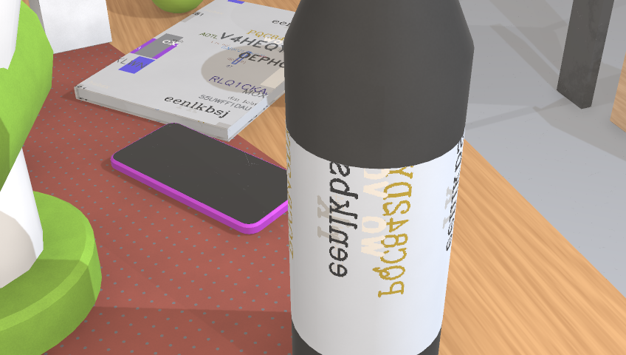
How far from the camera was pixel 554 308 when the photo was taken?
46.0 centimetres

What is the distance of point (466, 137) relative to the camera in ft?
7.76

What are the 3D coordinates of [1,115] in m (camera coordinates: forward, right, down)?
(0.364, -0.142, -0.028)

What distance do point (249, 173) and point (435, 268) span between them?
9.21 inches

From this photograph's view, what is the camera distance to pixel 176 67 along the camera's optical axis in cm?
69.0

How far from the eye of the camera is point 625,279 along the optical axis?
1.84 meters

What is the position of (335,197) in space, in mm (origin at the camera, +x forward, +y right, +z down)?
(322, 9, 8)

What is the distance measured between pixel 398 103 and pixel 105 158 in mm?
352

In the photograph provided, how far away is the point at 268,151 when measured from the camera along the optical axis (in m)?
0.60

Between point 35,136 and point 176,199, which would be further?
point 35,136

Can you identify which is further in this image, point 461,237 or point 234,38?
point 234,38

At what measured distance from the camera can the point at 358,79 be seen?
11.39 inches

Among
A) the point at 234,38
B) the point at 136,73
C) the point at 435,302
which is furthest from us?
the point at 234,38

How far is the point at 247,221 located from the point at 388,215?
20.7 centimetres

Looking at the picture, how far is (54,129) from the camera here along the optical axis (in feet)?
2.06

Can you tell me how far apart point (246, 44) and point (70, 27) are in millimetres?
164

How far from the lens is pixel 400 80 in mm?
288

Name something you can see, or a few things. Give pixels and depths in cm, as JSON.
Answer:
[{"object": "book", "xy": [201, 70], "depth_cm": 68.5}]
